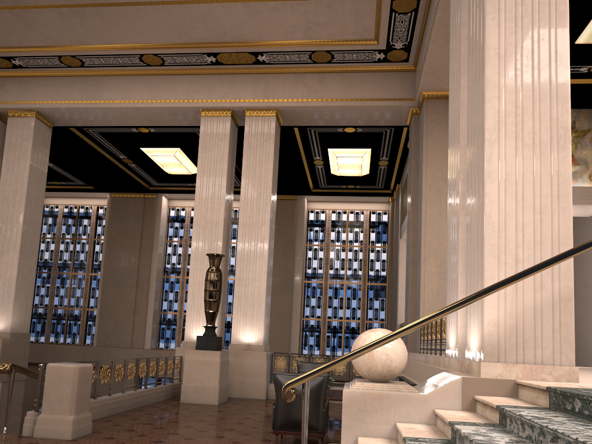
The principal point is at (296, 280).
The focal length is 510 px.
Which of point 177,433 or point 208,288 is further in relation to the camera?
point 208,288

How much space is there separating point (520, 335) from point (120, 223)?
55.7 feet

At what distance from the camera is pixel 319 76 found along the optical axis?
36.9 feet

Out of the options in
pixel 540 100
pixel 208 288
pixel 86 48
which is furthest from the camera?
pixel 86 48

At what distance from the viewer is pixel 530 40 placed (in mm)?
4387

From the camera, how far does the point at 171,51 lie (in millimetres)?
10914

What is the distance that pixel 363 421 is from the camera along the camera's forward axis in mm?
4118

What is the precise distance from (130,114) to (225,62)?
8.70 ft

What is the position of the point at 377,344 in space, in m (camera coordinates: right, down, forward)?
(0.57, 0.45, 3.55)

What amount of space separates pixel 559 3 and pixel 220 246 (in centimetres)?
801

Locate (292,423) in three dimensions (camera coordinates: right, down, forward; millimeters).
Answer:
(-36, 1605, 5717)

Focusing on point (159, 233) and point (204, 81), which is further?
point (159, 233)

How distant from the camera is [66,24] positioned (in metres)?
10.3

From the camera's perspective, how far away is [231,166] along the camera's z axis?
11.8 metres

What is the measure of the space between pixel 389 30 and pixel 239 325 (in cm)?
662

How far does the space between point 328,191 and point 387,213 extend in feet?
7.66

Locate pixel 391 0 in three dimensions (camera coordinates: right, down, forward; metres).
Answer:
(1.67, -4.92, 8.97)

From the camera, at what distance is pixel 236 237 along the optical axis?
741 inches

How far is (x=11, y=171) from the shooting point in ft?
39.4

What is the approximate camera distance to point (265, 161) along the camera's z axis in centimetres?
1131

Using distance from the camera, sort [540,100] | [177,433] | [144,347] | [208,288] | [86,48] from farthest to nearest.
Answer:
[144,347]
[86,48]
[208,288]
[177,433]
[540,100]

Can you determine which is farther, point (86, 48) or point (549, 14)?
point (86, 48)

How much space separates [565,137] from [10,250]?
38.0 ft
